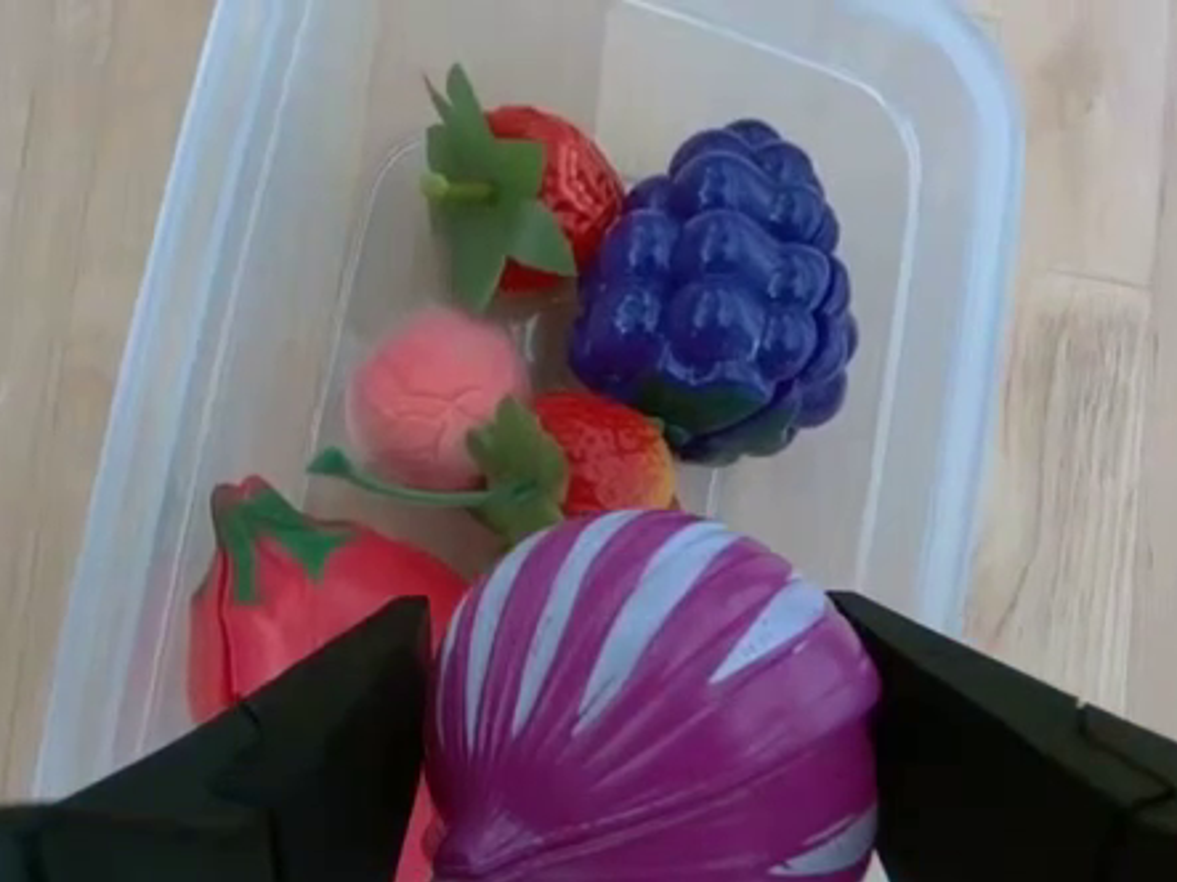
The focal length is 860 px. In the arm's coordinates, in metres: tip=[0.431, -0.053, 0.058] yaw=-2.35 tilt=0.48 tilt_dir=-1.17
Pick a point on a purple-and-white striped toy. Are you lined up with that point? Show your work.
Purple-and-white striped toy: at (649, 705)
Spot straight below the gripper: (624, 632)
Gap right in the image ≈ -0.006 m, after correcting for the viewing angle (in raw pixels, the point is right of the landing spot)
Gap up in the image ≈ -0.005 m
Image right, in the arm's axes = (cos(yaw), sin(yaw)) = (cos(-2.35), sin(-2.35)) = (-0.703, -0.711)
Image up, in the arm's axes = (-sin(yaw), cos(yaw)) = (0.711, -0.703)
Move = gap right × image right + gap up × image up = -0.006 × (-0.703, -0.711) + (-0.005) × (0.711, -0.703) = (0.001, 0.008) m
Goal = tip + move = (0.431, -0.053) + (0.001, 0.008) = (0.432, -0.045) m
Distance to move = √(0.001² + 0.008²) = 0.008 m
Lined up (within 0.02 m)? 0.008 < 0.02, so yes
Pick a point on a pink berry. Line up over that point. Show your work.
Pink berry: at (426, 394)
Spot straight below the gripper: (624, 632)
Gap right in the image ≈ -0.023 m
Gap up in the image ≈ 0.035 m
Image right, in the arm's axes = (cos(yaw), sin(yaw)) = (cos(-2.35), sin(-2.35)) = (-0.703, -0.711)
Image up, in the arm's axes = (-sin(yaw), cos(yaw)) = (0.711, -0.703)
Move = gap right × image right + gap up × image up = -0.023 × (-0.703, -0.711) + 0.035 × (0.711, -0.703) = (0.041, -0.008) m
Goal = tip + move = (0.431, -0.053) + (0.041, -0.008) = (0.472, -0.061) m
Distance to move = √(0.041² + (-0.008)²) = 0.042 m
Lined up already (within 0.02 m)? 0.042 ≥ 0.02, so no
